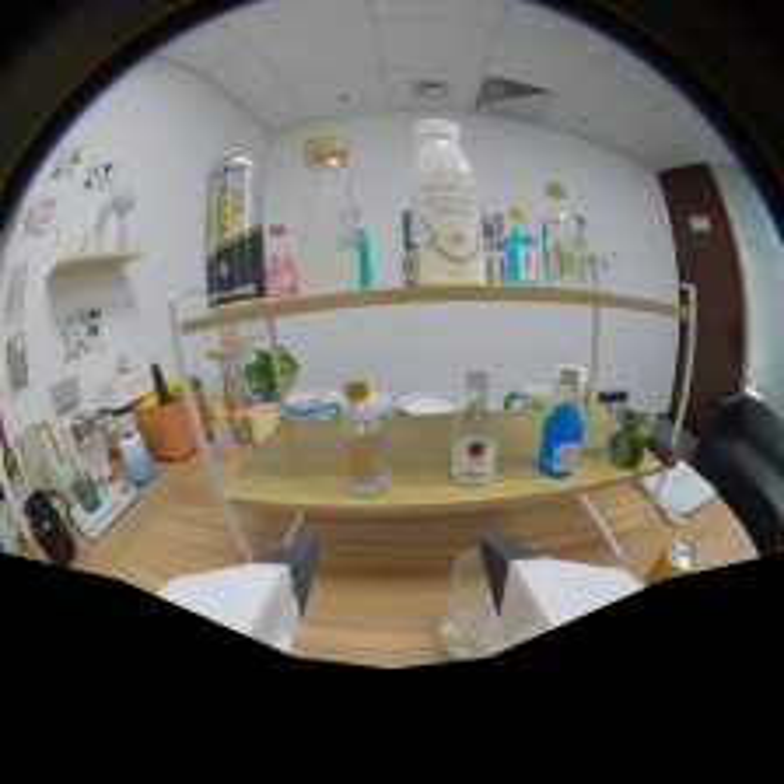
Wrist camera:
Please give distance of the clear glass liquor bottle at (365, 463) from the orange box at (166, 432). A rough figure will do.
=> About 62 centimetres
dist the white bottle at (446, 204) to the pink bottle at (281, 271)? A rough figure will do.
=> About 21 centimetres
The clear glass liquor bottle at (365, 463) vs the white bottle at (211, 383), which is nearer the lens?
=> The clear glass liquor bottle
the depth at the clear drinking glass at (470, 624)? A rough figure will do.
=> About 18 centimetres
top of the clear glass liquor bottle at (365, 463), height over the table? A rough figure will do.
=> About 25 centimetres
